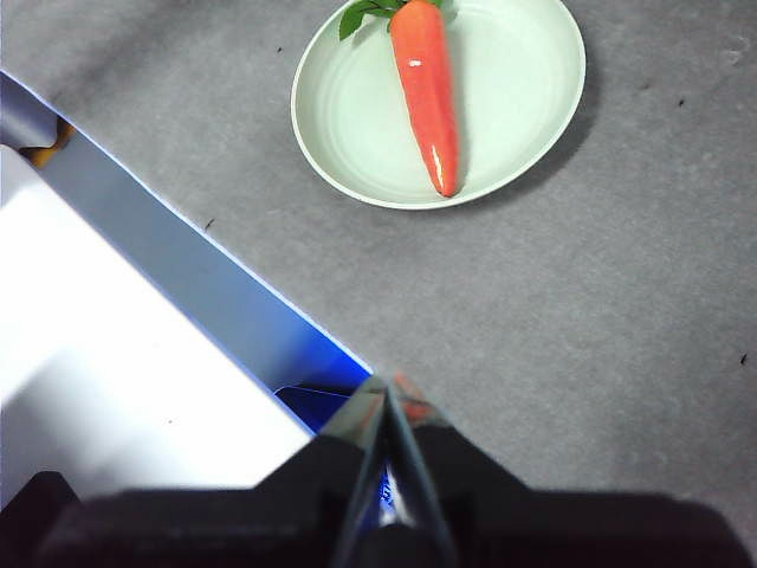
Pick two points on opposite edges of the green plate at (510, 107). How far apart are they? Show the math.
Actual size ≈ 19.3 cm
Opposite edges: (291, 111), (580, 98)
Size in pixels = √((580 − 291)² + (111 − 98)²) = 289 px
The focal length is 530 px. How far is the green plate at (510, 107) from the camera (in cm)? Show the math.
Distance from the camera = focal length × actual size ÷ size in pixels = 530 × 19.3 ÷ 289 = 35.4 cm
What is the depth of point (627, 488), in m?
0.276
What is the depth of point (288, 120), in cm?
40.9
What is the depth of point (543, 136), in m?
0.335
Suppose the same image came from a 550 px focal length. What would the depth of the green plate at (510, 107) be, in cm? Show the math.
Distance from the camera = focal length × actual size ÷ size in pixels = 550 × 19.3 ÷ 289 = 36.7 cm
